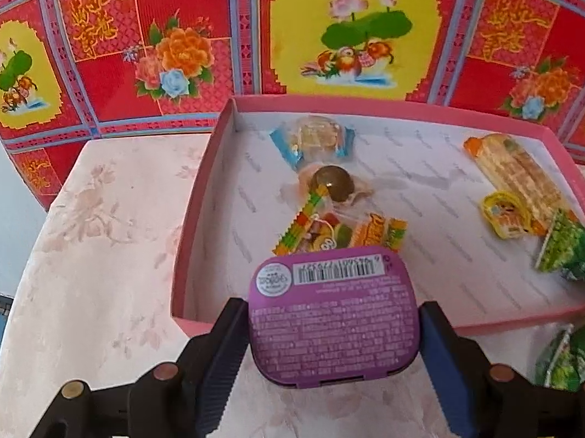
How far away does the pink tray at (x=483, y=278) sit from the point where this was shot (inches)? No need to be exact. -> 8 in
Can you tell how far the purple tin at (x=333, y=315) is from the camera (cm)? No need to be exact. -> 11 cm
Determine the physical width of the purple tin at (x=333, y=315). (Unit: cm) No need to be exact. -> 6 cm
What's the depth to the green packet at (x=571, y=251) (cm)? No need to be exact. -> 18 cm
